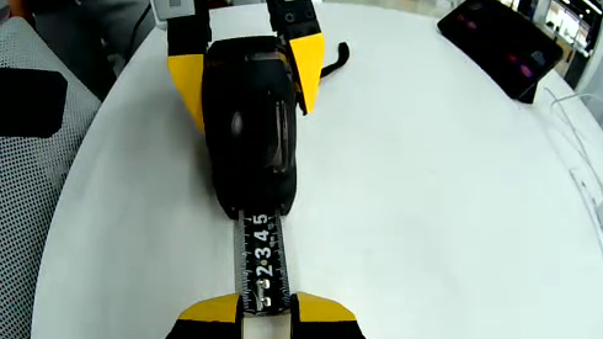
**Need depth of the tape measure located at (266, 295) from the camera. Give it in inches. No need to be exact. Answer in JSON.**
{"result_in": 4}

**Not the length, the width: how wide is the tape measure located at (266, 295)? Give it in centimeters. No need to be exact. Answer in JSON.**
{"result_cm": 2}

